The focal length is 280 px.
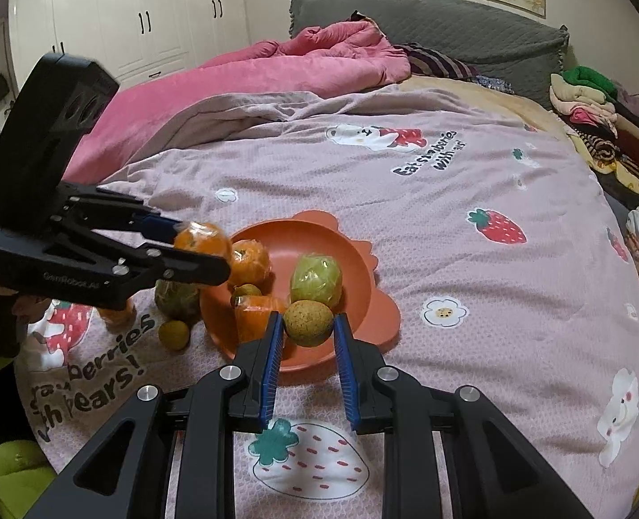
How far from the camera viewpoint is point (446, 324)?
0.599 feet

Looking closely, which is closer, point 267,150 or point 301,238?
point 301,238

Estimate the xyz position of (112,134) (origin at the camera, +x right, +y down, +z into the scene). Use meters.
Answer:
(-0.391, -0.238, 0.369)

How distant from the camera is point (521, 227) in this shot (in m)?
0.255

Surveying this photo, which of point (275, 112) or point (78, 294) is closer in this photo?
point (78, 294)

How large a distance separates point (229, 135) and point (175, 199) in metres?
0.214

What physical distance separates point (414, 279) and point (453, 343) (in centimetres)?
6.6

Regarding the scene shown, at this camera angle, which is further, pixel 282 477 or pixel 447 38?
pixel 447 38

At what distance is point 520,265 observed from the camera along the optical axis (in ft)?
0.699

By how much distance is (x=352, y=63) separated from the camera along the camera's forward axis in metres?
0.682

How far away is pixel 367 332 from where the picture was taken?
0.171 metres

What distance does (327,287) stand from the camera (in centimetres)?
18.8

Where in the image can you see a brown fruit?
[309,322]

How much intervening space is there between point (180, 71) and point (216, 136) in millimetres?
2293

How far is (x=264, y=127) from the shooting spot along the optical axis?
0.453 m

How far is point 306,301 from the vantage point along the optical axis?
0.130m

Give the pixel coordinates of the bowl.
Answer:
[369,281]

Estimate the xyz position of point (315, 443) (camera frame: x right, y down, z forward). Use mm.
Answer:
(-1, 110, 136)

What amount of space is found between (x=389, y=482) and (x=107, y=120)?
645 millimetres
